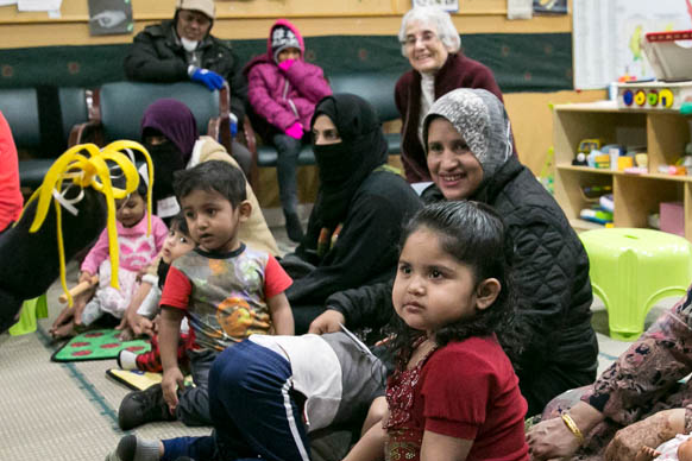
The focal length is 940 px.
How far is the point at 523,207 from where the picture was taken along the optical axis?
2.22m

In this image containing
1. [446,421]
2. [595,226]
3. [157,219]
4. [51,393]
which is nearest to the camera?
[446,421]

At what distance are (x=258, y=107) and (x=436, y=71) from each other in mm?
1497

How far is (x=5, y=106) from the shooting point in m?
4.85

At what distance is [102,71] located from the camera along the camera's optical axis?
539 cm

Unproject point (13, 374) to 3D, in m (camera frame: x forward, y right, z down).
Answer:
(3.36, -1.14, 0.50)

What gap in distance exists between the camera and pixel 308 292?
2808mm

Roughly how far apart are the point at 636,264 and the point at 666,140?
1.64 metres

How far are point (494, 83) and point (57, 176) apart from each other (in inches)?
118

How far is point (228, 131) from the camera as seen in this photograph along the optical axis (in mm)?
5140

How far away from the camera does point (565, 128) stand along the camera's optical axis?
542 centimetres

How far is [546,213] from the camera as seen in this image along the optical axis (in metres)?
2.20

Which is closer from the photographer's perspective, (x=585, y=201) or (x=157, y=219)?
(x=157, y=219)

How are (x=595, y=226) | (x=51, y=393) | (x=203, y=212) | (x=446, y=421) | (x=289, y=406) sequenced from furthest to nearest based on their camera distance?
(x=595, y=226)
(x=51, y=393)
(x=203, y=212)
(x=289, y=406)
(x=446, y=421)

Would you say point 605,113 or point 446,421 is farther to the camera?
point 605,113

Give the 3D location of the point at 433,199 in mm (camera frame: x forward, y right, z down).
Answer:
(2560, 240, -85)

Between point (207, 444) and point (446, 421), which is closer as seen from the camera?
point (446, 421)

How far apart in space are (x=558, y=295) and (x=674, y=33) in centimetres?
290

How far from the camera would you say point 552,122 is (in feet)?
20.4

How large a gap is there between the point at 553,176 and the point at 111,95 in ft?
8.26

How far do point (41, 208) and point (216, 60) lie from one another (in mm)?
4230

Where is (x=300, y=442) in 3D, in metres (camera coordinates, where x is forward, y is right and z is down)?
(2.16, -0.10, 0.49)

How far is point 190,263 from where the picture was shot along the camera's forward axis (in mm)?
2694
